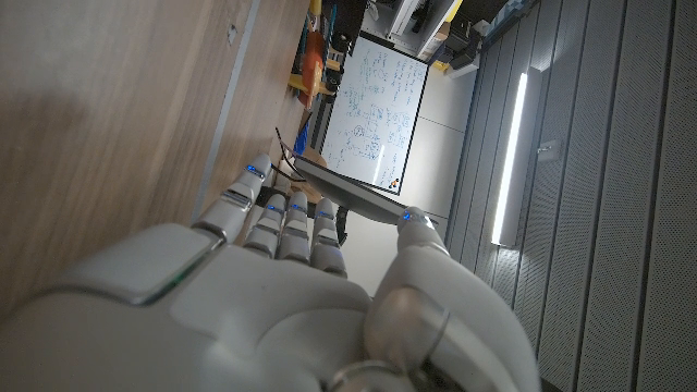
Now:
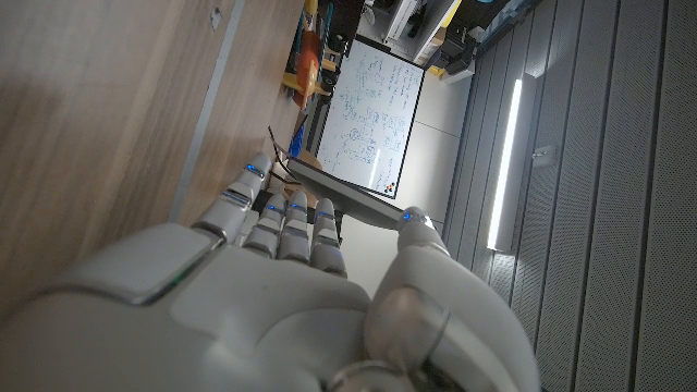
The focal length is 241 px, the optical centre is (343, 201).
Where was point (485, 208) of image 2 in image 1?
[489, 204]
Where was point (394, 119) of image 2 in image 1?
[398, 114]
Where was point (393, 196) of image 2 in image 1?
[397, 192]
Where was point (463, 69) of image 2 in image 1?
[467, 63]
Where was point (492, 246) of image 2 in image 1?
[497, 241]
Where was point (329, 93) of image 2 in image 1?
[333, 92]
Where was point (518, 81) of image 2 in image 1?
[524, 74]
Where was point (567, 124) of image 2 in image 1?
[573, 119]
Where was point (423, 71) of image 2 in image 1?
[427, 66]
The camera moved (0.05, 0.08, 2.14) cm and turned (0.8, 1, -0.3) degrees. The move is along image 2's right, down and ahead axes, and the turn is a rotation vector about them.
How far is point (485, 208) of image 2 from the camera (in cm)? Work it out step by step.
In image 1: (489, 204)
Lens distortion: small
With the camera's turn undone = (489, 204) rotated by (-0.8, -1, 0.3) degrees = (483, 208)
Shift in x = 483 - 485 = -2 px, too small to triangulate
Depth by eye ~ 200.7 cm
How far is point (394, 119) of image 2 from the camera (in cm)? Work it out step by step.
In image 1: (398, 114)
Lens distortion: small
With the camera's turn undone = (398, 114) rotated by (-0.8, -1, 0.3) degrees = (394, 118)
Shift in y = 118 - 119 = -1 px, too small to triangulate
Depth by eye ~ 218.8 cm
